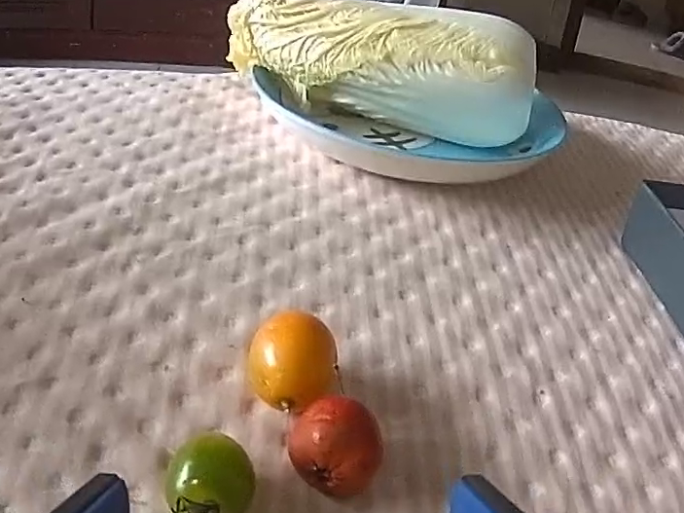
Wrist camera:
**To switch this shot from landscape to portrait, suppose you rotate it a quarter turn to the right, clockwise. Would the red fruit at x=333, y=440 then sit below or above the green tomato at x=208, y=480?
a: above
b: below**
b

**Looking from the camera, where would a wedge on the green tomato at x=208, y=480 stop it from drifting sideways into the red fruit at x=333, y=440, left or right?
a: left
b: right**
b

